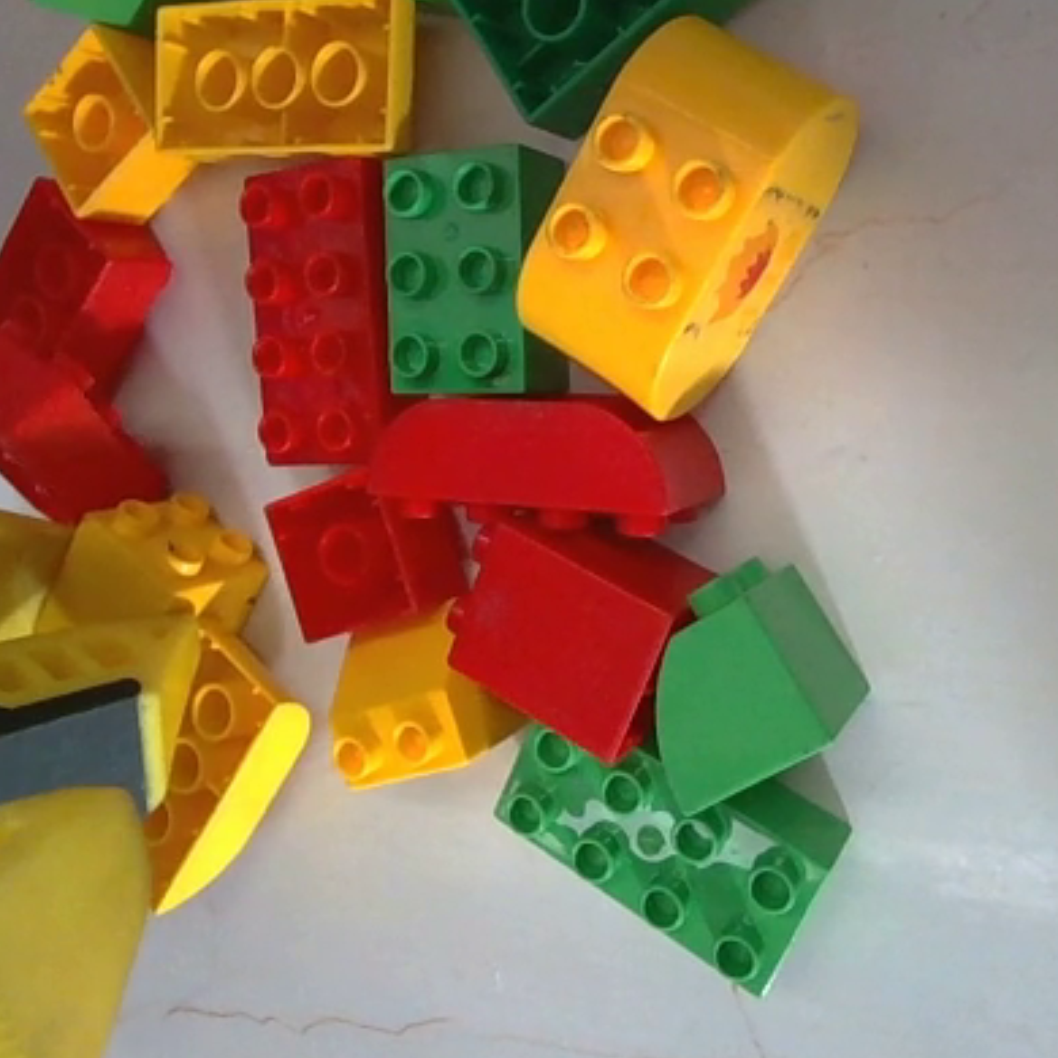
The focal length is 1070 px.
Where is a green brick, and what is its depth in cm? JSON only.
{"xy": [725, 877], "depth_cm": 19.8}
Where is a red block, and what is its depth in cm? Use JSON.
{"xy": [571, 614], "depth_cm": 19.2}
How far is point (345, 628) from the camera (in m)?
0.225
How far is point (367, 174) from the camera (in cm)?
21.9
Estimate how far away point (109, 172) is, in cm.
24.5
